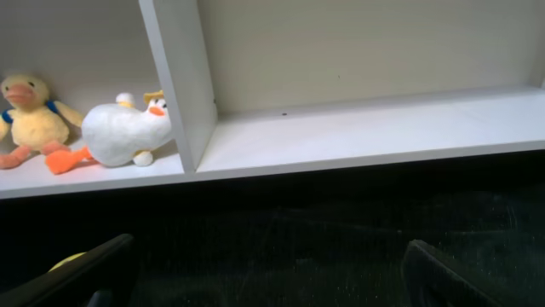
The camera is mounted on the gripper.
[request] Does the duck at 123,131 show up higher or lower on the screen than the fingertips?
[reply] higher
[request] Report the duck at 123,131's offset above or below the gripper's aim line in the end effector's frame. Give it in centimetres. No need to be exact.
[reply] 5 cm down
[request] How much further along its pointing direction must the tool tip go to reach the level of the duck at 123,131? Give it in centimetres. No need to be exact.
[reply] 22 cm
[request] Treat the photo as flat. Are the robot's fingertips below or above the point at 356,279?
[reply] above
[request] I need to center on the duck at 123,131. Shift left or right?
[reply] left
